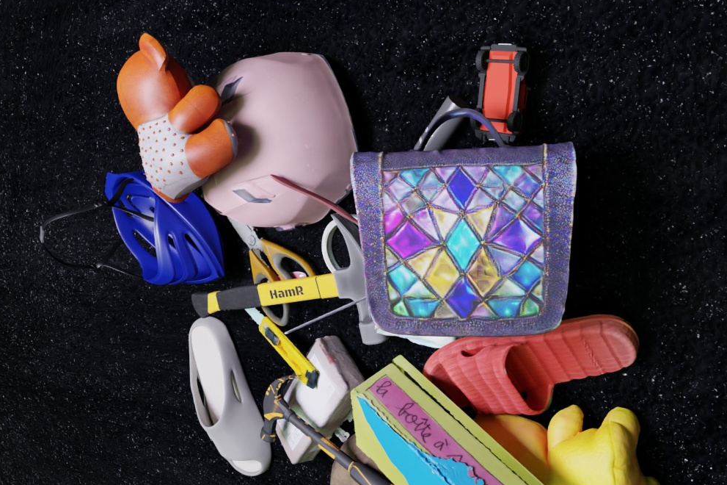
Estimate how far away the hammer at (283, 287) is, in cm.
92.2
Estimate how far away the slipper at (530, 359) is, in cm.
72.0
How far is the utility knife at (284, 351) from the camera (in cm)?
96.6
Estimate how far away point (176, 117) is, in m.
0.733
